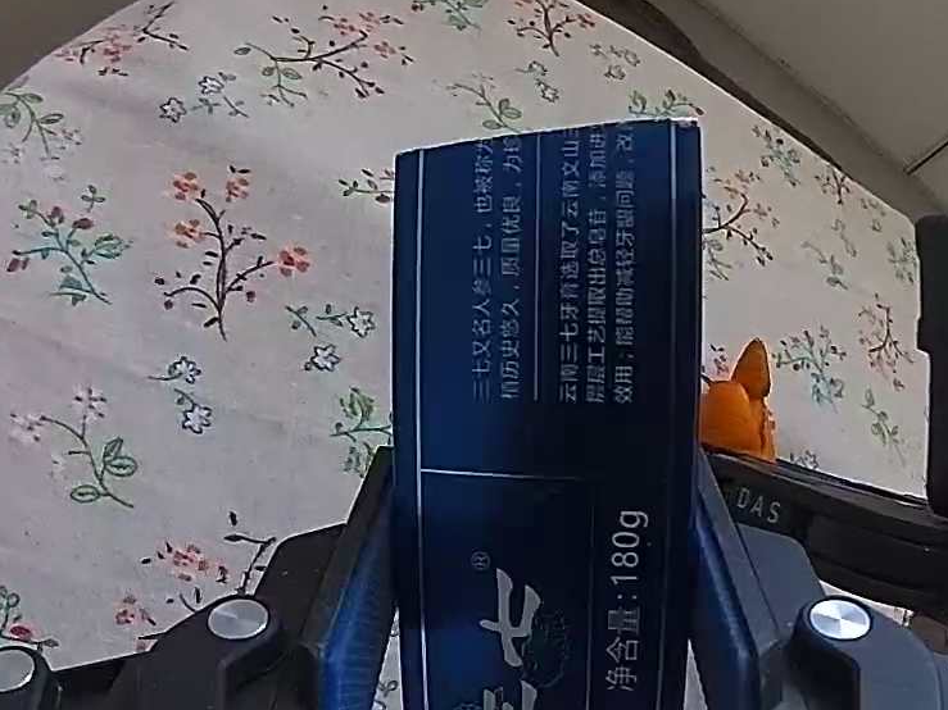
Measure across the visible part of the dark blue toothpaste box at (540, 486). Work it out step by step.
Real span ≈ 3.9 cm
Endpoints: (396, 483), (691, 490)
Apparent span = √((691 - 396)² + (490 - 483)²) = 295 px
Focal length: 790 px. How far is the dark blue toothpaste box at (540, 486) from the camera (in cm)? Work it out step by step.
Distance = focal length · real span / apparent span = 790 · 3.9 / 295 = 10.4 cm
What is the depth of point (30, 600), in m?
0.161
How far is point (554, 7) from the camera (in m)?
0.389
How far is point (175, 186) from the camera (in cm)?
24.3
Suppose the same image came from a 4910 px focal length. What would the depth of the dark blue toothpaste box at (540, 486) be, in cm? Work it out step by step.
Distance = focal length · real span / apparent span = 4910 · 3.9 / 295 = 64.9 cm
